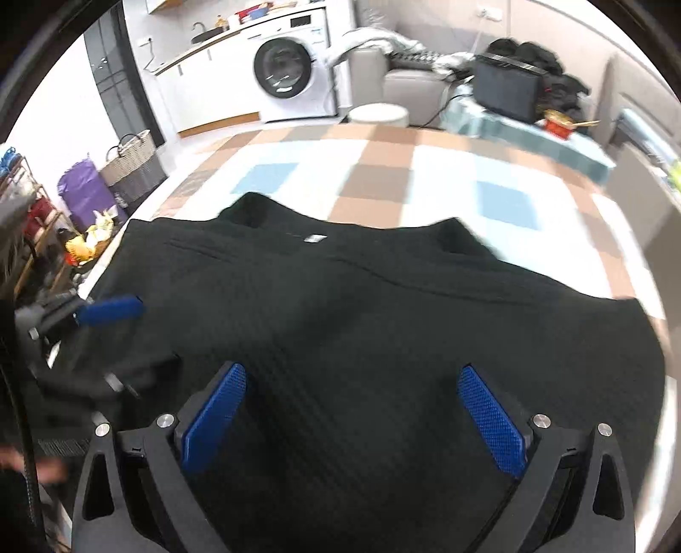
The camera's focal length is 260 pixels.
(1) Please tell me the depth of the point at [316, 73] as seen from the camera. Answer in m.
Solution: Around 1.191 meters
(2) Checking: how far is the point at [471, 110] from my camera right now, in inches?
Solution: Around 24.1 inches
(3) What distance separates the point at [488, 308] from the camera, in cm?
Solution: Around 13.5 centimeters
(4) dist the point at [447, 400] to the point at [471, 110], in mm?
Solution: Around 883 millimeters
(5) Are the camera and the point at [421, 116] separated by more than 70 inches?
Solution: No
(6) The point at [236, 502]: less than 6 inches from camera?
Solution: Yes
